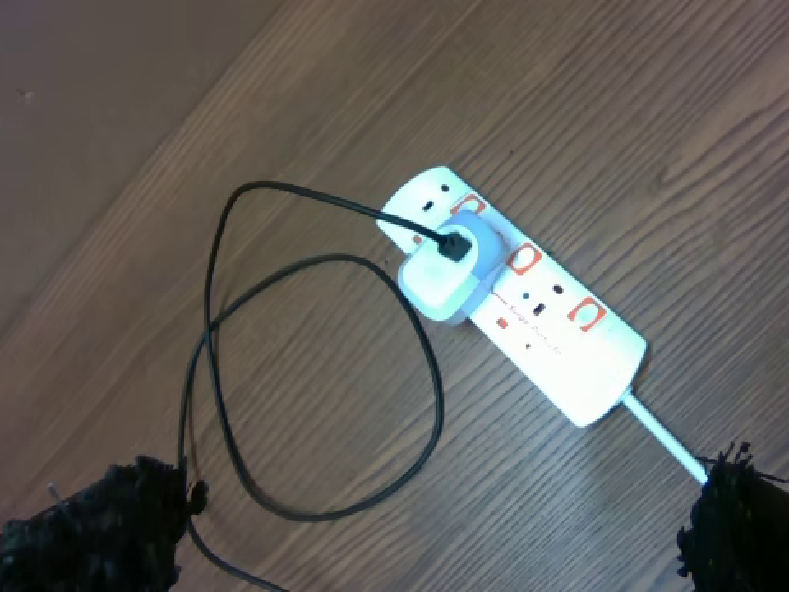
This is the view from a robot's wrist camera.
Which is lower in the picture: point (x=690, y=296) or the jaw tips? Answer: the jaw tips
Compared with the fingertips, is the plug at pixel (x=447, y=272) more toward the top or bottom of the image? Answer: top
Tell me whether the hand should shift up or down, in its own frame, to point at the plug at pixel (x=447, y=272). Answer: down
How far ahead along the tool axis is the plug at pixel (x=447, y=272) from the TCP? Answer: 231 millimetres
